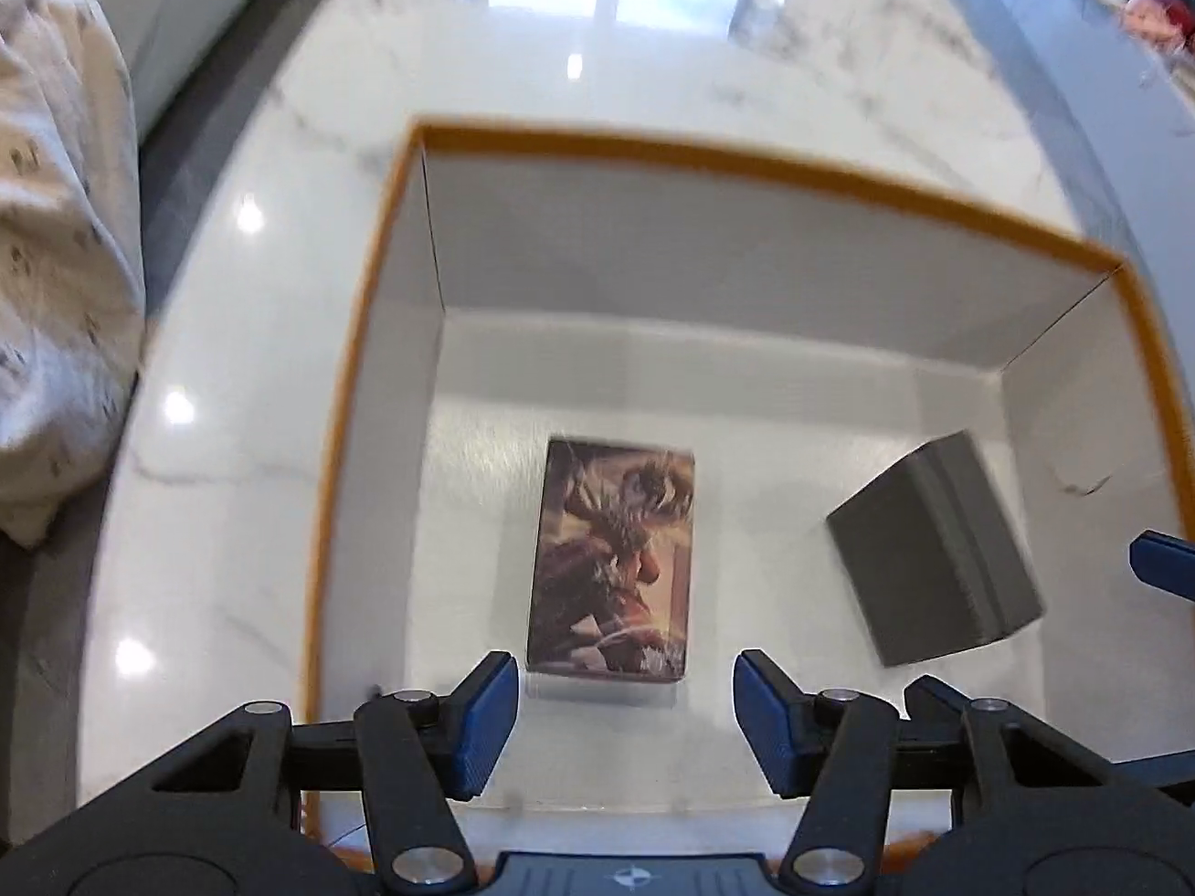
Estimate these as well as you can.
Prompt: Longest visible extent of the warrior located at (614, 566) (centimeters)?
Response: 8.3

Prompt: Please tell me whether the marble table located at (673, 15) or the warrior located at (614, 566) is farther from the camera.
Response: marble table

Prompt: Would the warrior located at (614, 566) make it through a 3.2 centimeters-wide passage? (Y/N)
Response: N

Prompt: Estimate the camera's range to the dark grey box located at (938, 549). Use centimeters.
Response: 22.1

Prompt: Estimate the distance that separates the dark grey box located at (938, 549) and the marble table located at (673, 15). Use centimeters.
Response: 42.9

